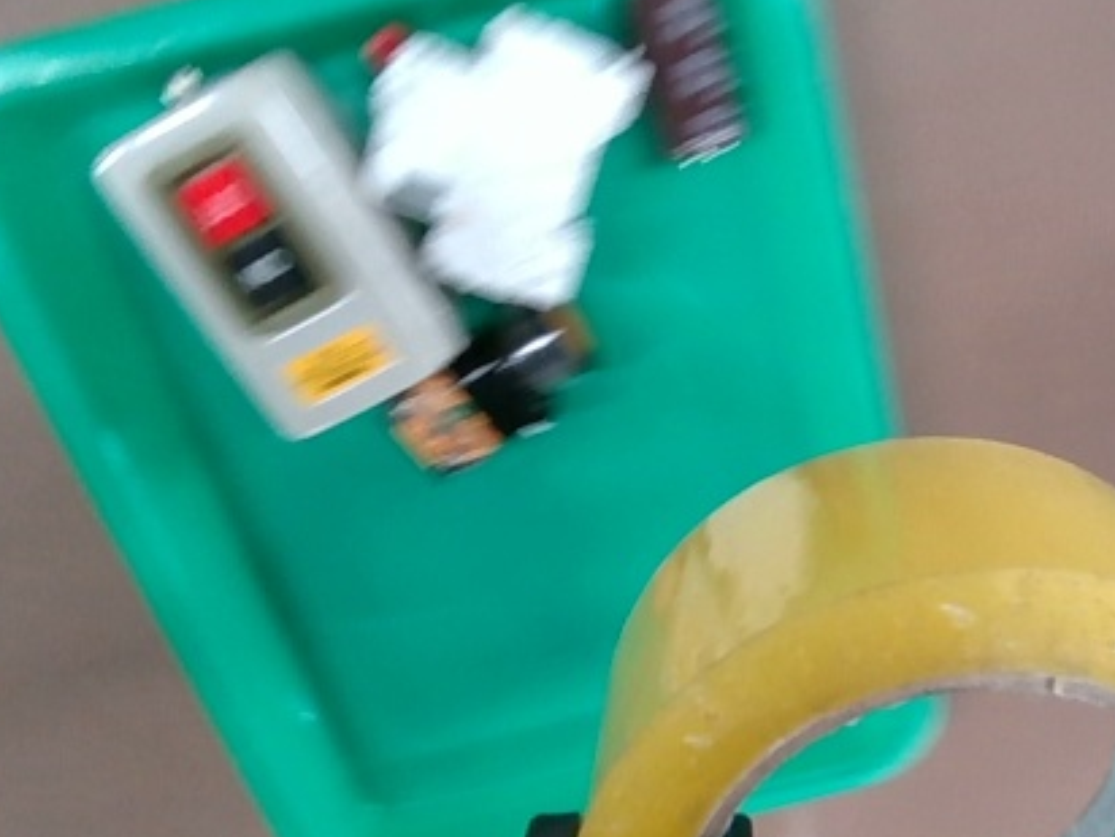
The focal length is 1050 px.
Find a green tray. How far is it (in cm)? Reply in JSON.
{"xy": [388, 629], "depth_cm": 40.5}
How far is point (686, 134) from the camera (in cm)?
31.7
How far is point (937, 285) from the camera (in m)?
0.371
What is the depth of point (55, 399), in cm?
32.8
